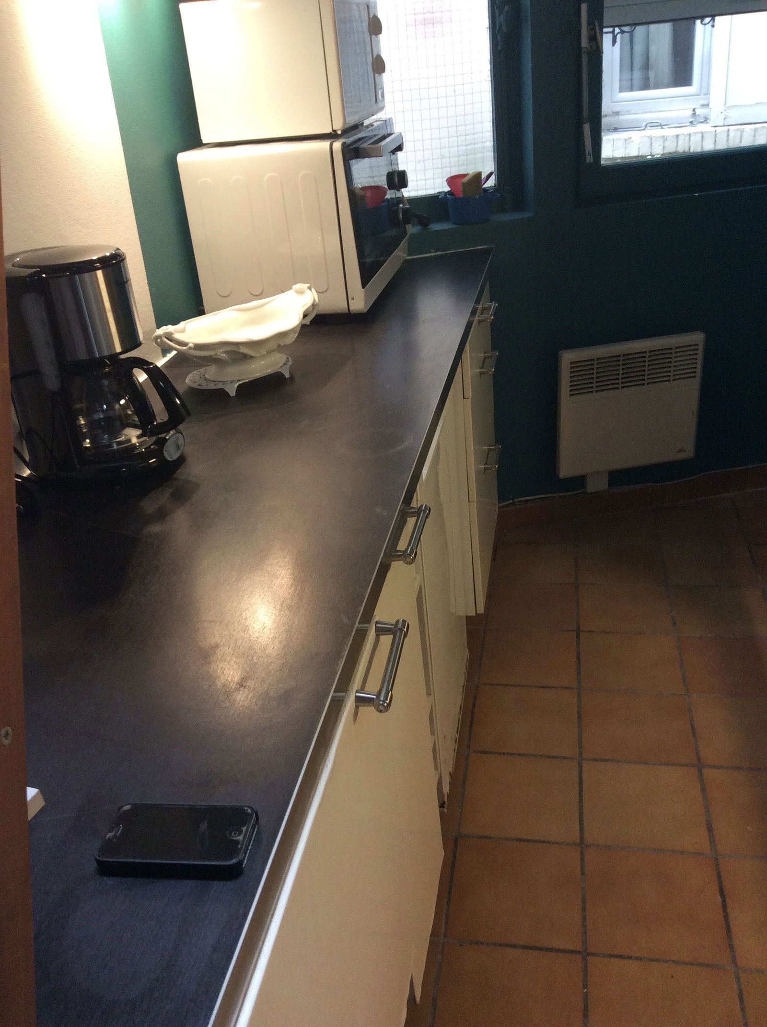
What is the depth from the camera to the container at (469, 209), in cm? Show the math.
Edge pixels: (439, 198), (499, 197)
Real size parallel to the image plane ≈ 17.2 cm
Apparent size = √((499 − 439)² + (198 − 197)²) = 60 px
Focal length ≈ 950 px
Depth = focal length × real size ÷ apparent size = 950 × 17.2 ÷ 60 = 272.3 cm
